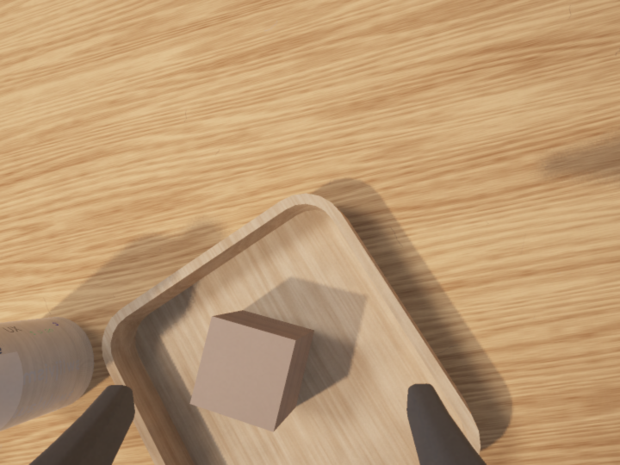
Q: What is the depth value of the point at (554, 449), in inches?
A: 10.3
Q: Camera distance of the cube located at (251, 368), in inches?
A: 9.9
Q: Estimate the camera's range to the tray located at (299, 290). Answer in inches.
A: 11.7
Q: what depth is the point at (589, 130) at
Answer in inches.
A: 10.8
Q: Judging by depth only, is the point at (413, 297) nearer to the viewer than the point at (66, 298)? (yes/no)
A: Yes
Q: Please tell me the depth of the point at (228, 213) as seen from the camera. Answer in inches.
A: 12.5
